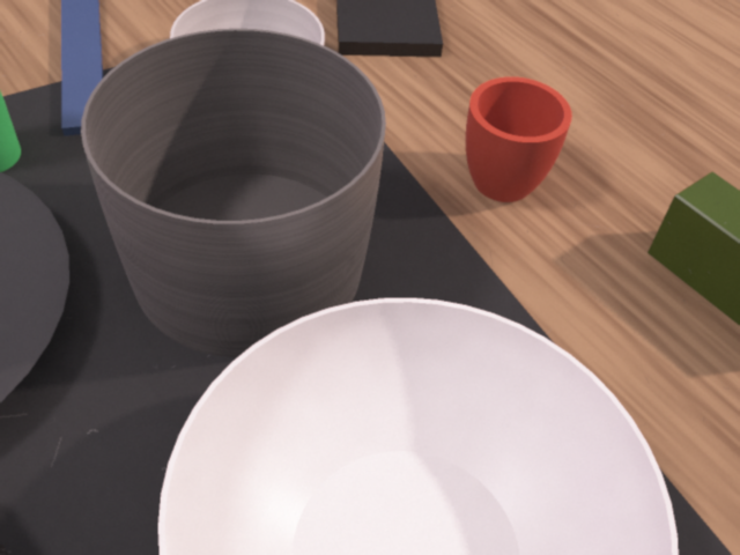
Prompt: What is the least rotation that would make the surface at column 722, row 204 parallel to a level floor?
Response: 0 deg.

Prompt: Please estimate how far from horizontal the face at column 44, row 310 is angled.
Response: 22 deg.

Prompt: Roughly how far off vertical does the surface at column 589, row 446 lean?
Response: 36 deg.

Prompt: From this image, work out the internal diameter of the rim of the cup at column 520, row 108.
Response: 4.1 cm.

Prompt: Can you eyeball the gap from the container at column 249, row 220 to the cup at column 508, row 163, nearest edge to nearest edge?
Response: 6.0 cm.

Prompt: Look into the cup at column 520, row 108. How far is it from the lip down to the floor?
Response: 4.5 cm.

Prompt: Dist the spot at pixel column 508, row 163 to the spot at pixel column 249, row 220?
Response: 15.3 cm.

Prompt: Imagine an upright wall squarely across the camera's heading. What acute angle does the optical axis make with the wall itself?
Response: 40 deg.

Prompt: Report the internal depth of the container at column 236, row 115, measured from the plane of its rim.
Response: 7.8 cm.

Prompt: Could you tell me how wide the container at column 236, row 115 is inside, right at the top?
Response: 11.0 cm.

